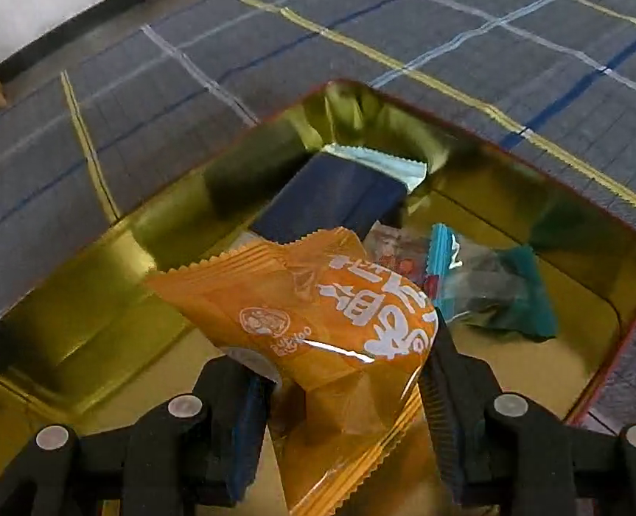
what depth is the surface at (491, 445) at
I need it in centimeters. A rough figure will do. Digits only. 8
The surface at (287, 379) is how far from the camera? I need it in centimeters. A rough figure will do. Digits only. 9
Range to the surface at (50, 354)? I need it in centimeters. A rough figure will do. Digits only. 21
